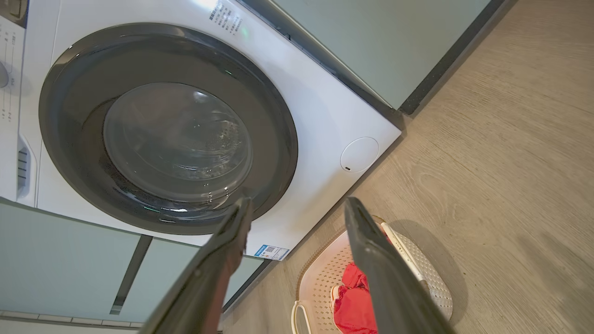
The Euclidean distance from the surface at (83, 273) to the surface at (242, 95) measures 741 millimeters.
The segment joining the surface at (453, 320) and the surface at (502, 133) has a length of 368 millimeters.
Along the optical axis, the surface at (362, 178) lies beyond the surface at (453, 320) by 312 millimeters.
From the lens, the surface at (502, 133) is about 438 millimeters away.
The surface at (371, 46) is at a depth of 478 millimeters.
Along the camera's viewing axis, the surface at (143, 263) is 692 millimeters out.
The surface at (242, 95) lies at roughly 429 millimeters from the camera.
